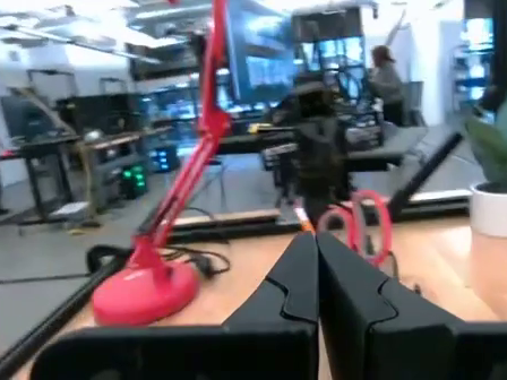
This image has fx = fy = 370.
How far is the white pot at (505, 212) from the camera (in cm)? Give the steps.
Actual size: about 7.0 cm
Edge pixels: (504, 193), (504, 236)
Size in pixels = 236 - 193 = 43 px
Distance from the camera = focal length * actual size / size in pixels = 370 * 7.0 / 43 = 60.2 cm
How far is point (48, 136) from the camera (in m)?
3.730
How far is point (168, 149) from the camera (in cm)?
485.5
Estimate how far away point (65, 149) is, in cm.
386.7
